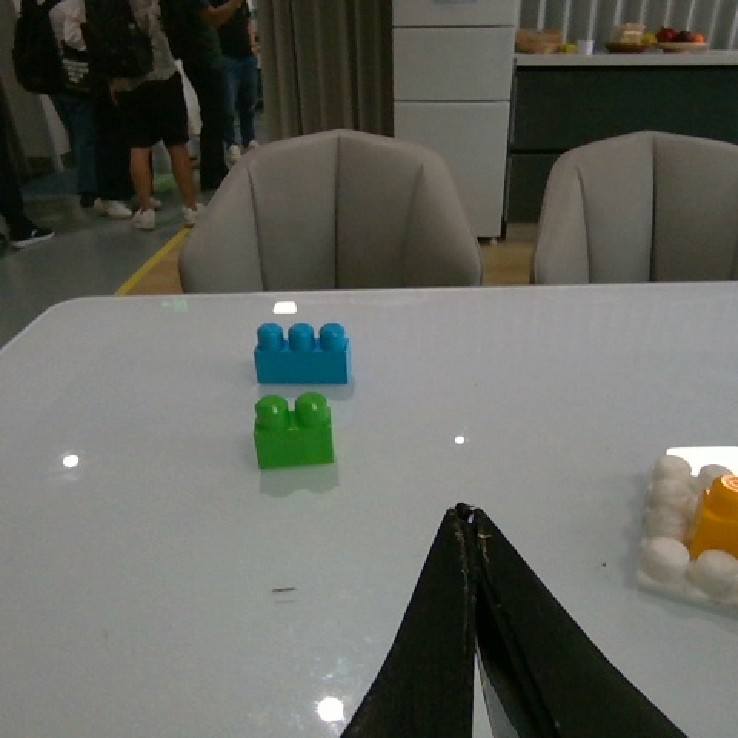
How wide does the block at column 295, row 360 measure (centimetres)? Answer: Approximately 6.2 cm.
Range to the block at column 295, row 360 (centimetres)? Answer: Approximately 62.3 cm.
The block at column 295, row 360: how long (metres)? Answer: I'd say 0.096 m.
